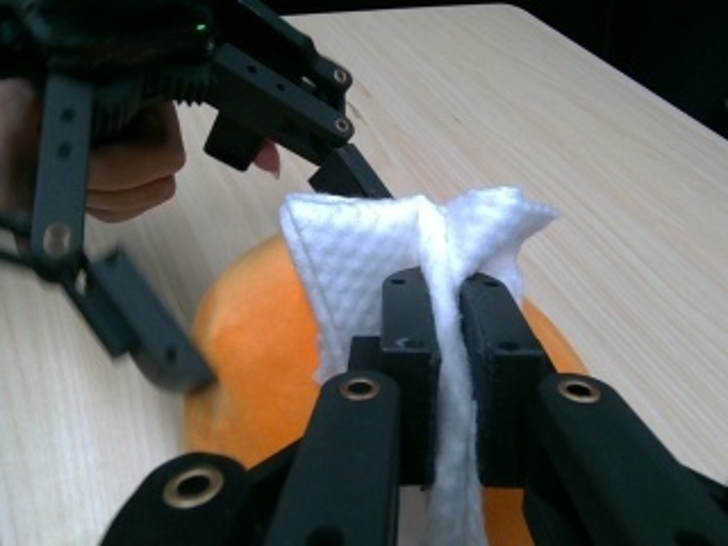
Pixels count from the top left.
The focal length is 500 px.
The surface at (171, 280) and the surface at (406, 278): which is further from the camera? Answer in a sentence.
Depth comparison of the surface at (171, 280) and the surface at (406, 278): the farther is the surface at (171, 280).
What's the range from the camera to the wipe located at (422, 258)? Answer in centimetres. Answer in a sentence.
The z-distance from the camera to the wipe located at (422, 258) is 11cm.
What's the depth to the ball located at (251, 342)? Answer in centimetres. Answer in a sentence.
The camera sees the ball located at (251, 342) at a depth of 12cm.
